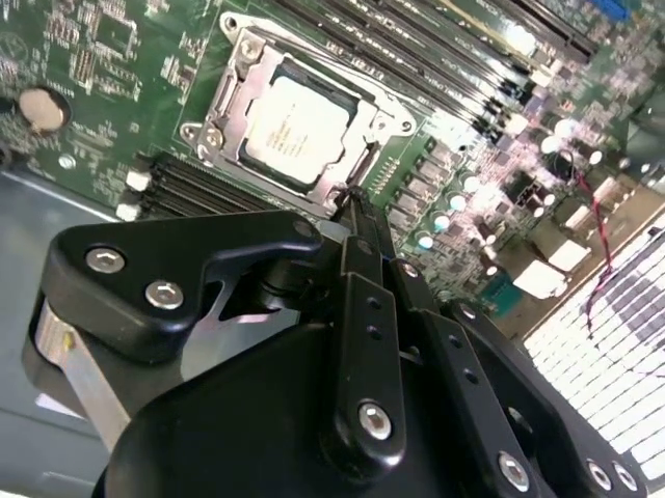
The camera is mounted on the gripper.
Given point (75, 269) and point (307, 63), the farther one from the lens is point (307, 63).
Comparing point (237, 431) and point (648, 85), the more distant object is point (648, 85).
Point (301, 255) appears at a camera distance of 10.9cm.
Checking point (114, 213) against point (579, 97), the farther from the camera turns out to be point (114, 213).
